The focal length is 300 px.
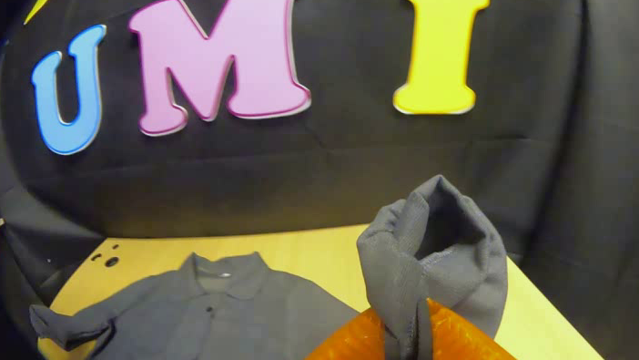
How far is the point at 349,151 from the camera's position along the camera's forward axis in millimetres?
568

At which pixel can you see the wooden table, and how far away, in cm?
(544, 334), 25.9 cm

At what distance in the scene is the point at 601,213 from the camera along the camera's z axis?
0.392m

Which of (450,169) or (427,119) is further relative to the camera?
(450,169)

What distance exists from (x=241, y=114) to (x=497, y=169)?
57.7 centimetres

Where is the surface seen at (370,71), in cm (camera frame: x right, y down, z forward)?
(8.1, -21.6, 47.7)

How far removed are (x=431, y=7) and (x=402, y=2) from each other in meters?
0.055

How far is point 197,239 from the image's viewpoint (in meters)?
0.707

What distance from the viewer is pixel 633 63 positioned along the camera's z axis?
0.267 metres

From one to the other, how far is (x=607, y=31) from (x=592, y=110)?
0.728 ft

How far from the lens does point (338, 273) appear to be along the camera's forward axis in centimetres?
52.7

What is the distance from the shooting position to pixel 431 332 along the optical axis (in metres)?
0.096

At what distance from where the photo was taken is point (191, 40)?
0.431 m

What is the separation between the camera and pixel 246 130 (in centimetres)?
53.3

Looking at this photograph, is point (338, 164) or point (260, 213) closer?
point (338, 164)

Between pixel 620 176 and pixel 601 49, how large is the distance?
323 millimetres

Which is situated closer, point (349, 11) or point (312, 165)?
point (349, 11)

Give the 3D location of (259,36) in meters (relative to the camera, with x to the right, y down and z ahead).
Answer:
(-0.118, -0.270, 0.437)
